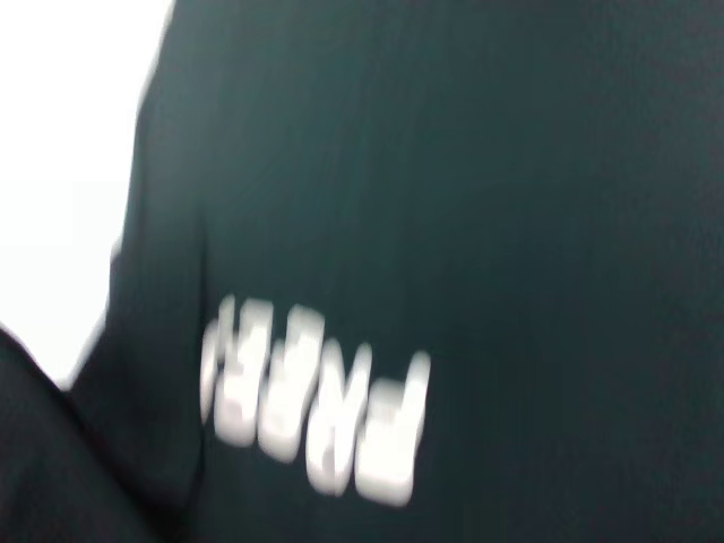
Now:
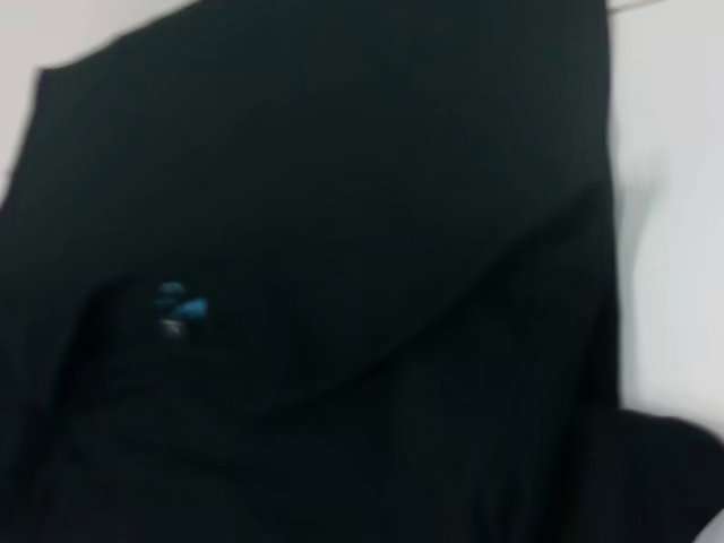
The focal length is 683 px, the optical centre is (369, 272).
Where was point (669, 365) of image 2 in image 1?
out of view
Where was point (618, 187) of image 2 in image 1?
out of view
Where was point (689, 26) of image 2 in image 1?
out of view
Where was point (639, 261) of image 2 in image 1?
out of view
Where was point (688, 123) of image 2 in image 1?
out of view
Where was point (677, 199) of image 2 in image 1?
out of view
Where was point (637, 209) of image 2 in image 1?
out of view
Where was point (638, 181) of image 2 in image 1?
out of view
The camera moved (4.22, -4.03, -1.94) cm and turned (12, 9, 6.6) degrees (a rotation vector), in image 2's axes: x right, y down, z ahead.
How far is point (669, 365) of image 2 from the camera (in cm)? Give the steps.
Match in image 1: out of view, so can't triangulate
Estimated depth ≈ 27.0 cm
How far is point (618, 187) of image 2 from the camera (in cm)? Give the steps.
Match in image 1: out of view, so can't triangulate
Estimated depth ≈ 31.2 cm
